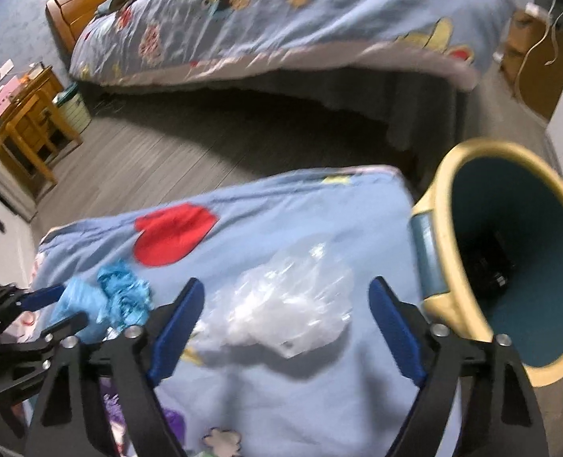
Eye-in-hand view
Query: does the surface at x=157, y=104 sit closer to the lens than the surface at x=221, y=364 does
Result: Nope.
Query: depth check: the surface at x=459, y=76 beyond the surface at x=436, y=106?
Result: Nope.
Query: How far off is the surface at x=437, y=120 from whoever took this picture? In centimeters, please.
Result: The surface at x=437, y=120 is at a depth of 31.0 centimetres.
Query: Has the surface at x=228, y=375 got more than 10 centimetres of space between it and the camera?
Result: Yep.
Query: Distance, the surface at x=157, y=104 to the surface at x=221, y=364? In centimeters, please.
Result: The surface at x=221, y=364 lies at a distance from the surface at x=157, y=104 of about 106.8 centimetres.
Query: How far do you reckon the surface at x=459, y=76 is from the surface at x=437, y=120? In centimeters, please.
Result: In the real scene, the surface at x=459, y=76 and the surface at x=437, y=120 are separated by 18.5 centimetres, point to point.
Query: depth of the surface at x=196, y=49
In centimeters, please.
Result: In this image, the depth of the surface at x=196, y=49 is roughly 43.3 centimetres.
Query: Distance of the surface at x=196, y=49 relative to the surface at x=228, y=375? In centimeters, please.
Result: The real-world distance between the surface at x=228, y=375 and the surface at x=196, y=49 is approximately 61.4 centimetres.
